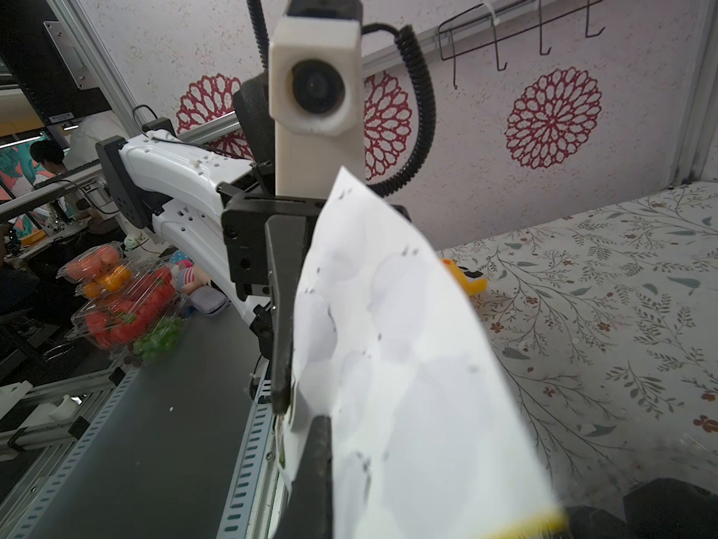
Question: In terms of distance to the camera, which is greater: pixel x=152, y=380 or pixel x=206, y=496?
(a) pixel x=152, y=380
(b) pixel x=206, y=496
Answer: a

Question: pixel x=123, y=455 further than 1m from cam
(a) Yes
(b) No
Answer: b

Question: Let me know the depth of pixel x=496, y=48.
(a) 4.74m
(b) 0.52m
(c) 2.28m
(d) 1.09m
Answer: b

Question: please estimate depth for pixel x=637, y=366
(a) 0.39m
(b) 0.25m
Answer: a

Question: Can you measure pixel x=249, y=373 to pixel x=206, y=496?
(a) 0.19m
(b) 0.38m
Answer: a

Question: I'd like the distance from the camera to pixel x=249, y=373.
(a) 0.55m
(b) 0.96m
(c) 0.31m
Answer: a

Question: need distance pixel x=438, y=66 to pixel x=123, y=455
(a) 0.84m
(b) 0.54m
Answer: a

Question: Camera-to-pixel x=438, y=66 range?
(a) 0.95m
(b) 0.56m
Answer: b

